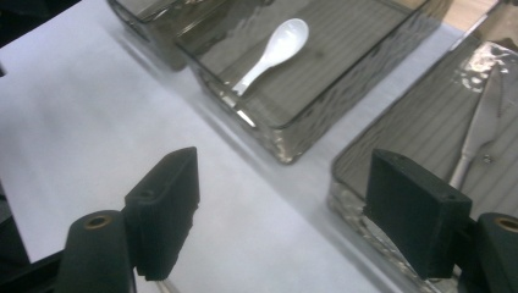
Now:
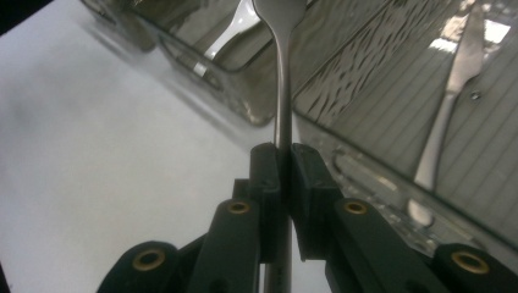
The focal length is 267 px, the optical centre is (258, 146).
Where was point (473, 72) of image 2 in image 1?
[486, 138]
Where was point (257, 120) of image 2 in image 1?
[287, 160]
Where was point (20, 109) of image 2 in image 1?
[48, 114]
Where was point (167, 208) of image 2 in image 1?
[196, 234]
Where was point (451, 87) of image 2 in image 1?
[466, 150]
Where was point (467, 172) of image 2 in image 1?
hidden
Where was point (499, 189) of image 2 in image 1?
hidden
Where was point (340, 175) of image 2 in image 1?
[365, 230]
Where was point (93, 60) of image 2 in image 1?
[122, 71]
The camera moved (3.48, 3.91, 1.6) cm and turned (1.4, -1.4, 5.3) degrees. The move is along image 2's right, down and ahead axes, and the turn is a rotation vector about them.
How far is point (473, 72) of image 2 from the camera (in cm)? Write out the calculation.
Match in image 1: (486, 138)
Lens distortion: small
Corrected for the turn = (486, 138) rotated by (-1.4, 1.4, -5.3) degrees = (496, 123)
Disparity in y = 123 - 72 = 51 px
Pixels from centre = 123 - 146 = -23 px
Depth = (focal length * move down - pixels from centre * move ahead) / disparity = (267 * 3.91 - (-23) * 1.6) / 51 = (1043.97 - (-36.8)) / 51 = 1080.77 / 51 = 21.2 cm
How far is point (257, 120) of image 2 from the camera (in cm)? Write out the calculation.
Match in image 1: (287, 160)
Lens distortion: small
Corrected for the turn = (287, 160) rotated by (-1.4, 1.4, -5.3) degrees = (295, 164)
Disparity in y = 164 - 120 = 44 px
Pixels from centre = 164 - 146 = 18 px
Depth = (focal length * move down - pixels from centre * move ahead) / disparity = (267 * 3.91 - 18 * 1.6) / 44 = (1043.97 - 28.8) / 44 = 1015.17 / 44 = 23.1 cm
